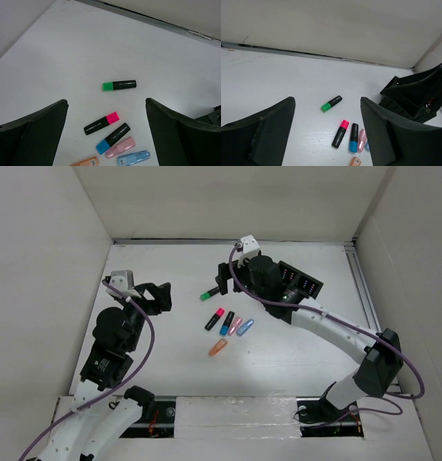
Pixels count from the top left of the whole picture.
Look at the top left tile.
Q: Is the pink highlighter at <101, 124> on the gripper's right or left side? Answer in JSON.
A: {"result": "left"}
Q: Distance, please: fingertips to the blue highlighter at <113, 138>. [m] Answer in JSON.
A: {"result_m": 0.250}
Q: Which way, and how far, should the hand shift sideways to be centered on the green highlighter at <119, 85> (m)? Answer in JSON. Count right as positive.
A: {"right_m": 0.031}
